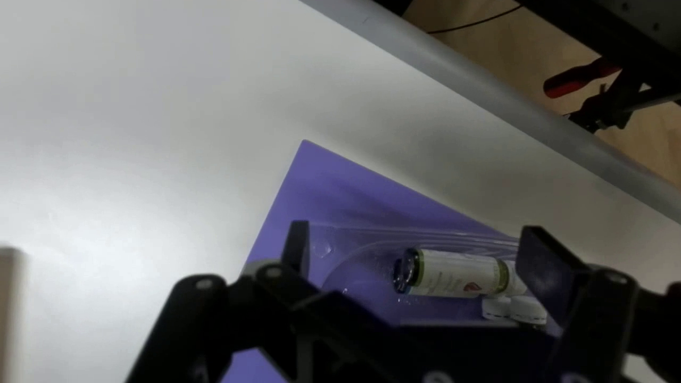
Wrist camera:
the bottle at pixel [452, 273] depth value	242 mm.
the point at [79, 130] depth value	249 mm.
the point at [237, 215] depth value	264 mm.
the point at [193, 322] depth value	92 mm.
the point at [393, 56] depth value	290 mm.
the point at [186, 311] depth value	96 mm.
